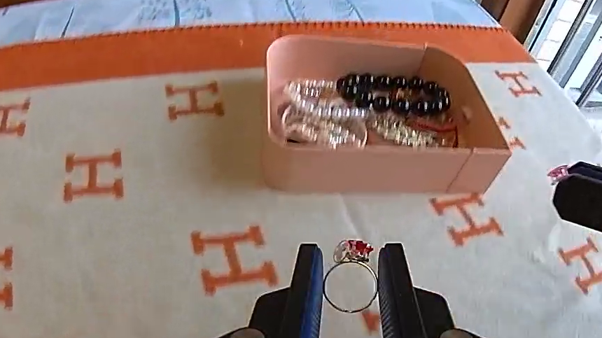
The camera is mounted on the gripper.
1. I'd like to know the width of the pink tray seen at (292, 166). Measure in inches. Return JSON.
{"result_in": 7}
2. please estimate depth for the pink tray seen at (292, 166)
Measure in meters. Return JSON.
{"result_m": 0.28}
